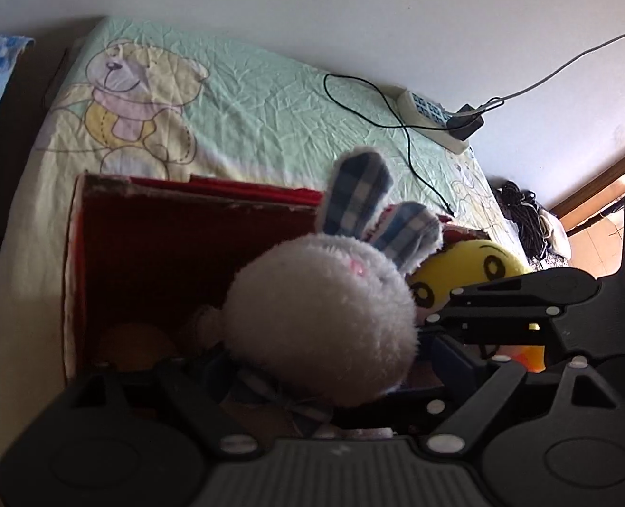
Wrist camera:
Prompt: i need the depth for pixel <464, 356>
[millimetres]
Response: Estimated at 115 millimetres.

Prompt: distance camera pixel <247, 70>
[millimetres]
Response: Depth: 445 millimetres.

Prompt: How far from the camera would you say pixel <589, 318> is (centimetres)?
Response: About 12.5 centimetres.

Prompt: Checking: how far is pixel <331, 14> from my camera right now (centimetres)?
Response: Depth: 46.7 centimetres.

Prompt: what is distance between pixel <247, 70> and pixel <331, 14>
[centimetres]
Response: The distance is about 17.2 centimetres.

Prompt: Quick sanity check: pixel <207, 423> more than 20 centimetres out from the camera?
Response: No

